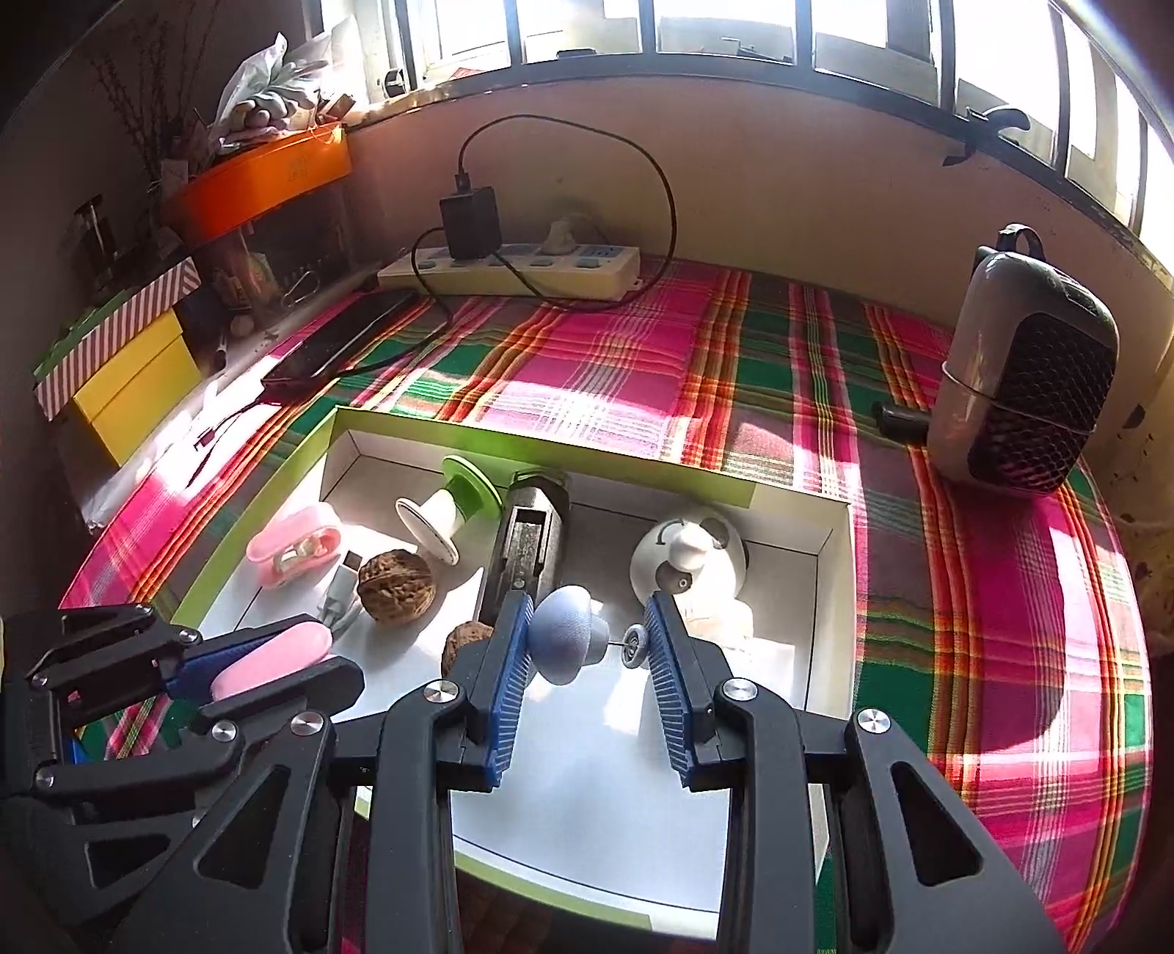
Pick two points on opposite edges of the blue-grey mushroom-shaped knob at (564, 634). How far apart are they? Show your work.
Physical size ≈ 1.9 cm
Opposite edges: (544, 599), (583, 667)
Size in the image = √((583 − 544)² + (667 − 599)²) = 78 px
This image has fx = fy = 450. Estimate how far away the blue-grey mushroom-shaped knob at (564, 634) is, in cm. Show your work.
Distance from the camera = focal length × physical size ÷ size in the image = 450 × 1.9 ÷ 78 = 11.0 cm
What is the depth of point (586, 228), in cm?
37.5
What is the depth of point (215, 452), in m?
0.258
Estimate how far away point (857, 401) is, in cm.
24.4
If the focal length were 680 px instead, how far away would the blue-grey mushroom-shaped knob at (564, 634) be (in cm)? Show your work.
Distance from the camera = focal length × physical size ÷ size in the image = 680 × 1.9 ÷ 78 = 16.6 cm
